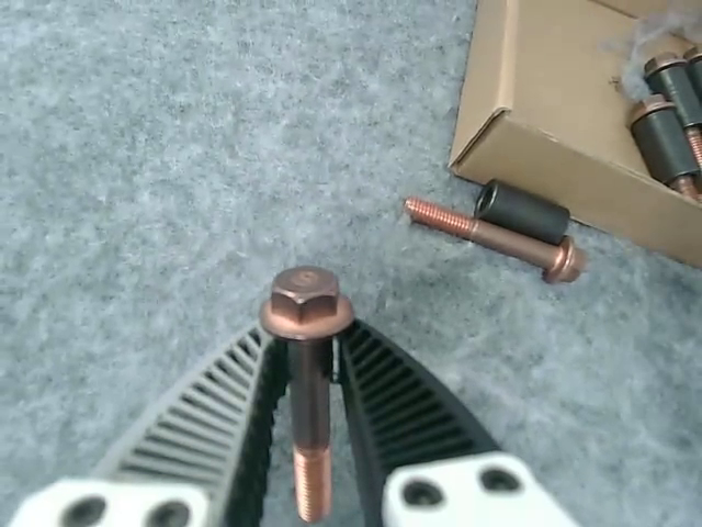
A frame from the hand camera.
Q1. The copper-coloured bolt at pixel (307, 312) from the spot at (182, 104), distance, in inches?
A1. About 4.6 inches.

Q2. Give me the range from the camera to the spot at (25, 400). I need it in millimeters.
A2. About 143 millimeters.

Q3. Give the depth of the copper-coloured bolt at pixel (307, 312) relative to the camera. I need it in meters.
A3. About 0.114 meters.

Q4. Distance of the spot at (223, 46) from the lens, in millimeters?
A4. About 202 millimeters.

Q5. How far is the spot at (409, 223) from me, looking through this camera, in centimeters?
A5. About 19.0 centimeters.

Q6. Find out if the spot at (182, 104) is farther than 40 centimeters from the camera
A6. Nope.

